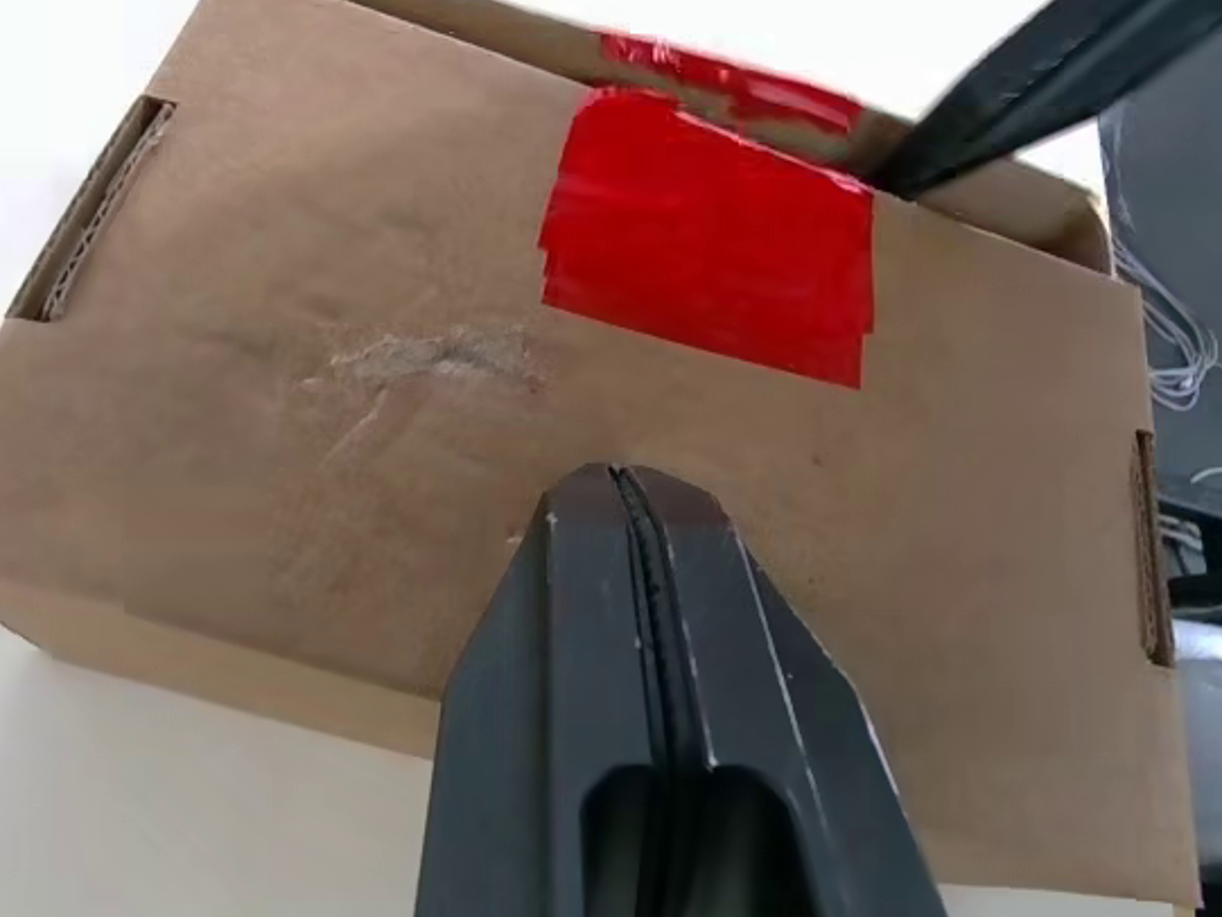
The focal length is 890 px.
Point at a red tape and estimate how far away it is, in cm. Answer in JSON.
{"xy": [696, 238], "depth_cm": 11.5}
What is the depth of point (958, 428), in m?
0.113
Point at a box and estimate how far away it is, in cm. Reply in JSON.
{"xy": [269, 414], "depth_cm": 9.4}
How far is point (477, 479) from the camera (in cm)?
9.7
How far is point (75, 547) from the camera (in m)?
0.085
